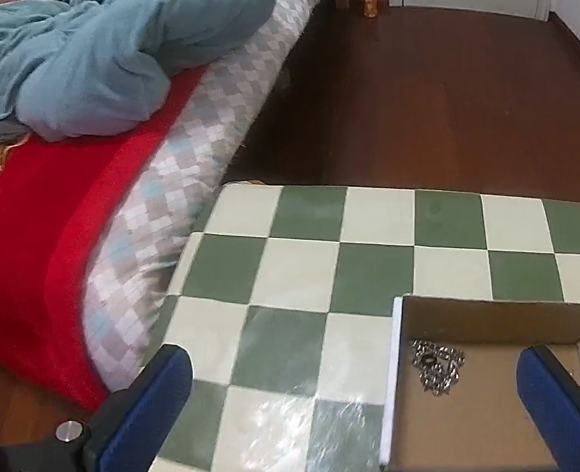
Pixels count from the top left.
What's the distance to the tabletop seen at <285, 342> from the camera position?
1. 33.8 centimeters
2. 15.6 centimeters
1
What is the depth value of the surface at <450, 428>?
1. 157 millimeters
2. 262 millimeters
2
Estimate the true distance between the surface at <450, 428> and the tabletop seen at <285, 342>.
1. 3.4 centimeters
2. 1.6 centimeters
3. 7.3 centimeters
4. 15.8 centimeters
4
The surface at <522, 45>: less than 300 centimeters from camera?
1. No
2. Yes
2
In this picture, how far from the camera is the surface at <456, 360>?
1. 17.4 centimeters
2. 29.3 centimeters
2
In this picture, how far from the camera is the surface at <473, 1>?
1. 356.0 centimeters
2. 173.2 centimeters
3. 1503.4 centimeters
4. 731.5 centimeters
2
